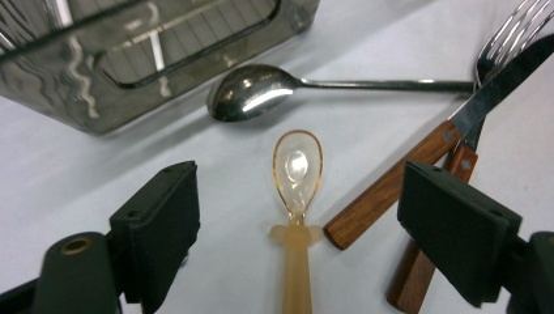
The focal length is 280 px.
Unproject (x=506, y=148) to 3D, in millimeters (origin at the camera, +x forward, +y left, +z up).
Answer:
(174, -142, 5)

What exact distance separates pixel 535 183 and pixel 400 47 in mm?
117

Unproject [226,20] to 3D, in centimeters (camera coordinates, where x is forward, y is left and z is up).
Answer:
(12.6, 2.2, 6.1)

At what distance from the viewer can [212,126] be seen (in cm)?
16.4

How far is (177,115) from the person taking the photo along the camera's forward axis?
0.163 m

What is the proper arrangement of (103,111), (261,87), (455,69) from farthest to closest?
(455,69) → (261,87) → (103,111)

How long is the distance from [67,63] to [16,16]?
0.108m

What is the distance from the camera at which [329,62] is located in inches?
6.94

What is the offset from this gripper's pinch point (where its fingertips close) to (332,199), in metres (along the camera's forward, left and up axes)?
(0.048, -0.022, -0.017)

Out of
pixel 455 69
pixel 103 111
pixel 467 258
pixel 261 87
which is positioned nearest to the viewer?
pixel 467 258

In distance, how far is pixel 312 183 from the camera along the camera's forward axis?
0.162 metres

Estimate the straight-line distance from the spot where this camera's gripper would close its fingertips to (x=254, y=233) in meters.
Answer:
0.058

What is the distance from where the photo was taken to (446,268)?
3.14 inches

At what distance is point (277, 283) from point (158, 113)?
11.6 centimetres

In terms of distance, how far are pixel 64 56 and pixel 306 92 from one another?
118 millimetres

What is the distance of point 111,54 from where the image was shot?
106 mm

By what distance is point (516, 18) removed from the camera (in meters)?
0.191

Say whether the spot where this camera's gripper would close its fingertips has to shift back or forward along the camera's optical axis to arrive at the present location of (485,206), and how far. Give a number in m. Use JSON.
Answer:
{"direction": "back", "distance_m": 0.045}

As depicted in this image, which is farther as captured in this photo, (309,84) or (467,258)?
(309,84)

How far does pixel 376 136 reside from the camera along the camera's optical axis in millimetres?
170

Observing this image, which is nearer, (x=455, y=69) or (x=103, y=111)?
(x=103, y=111)

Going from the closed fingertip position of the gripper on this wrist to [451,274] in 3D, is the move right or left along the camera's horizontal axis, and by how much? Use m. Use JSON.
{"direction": "right", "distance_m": 0.039}

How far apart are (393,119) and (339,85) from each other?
39 millimetres

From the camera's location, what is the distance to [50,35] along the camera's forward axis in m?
0.087

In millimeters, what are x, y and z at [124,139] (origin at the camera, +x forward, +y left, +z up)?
(159, 85, 10)

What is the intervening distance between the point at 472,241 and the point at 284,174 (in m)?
0.102

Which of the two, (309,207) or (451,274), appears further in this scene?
(309,207)
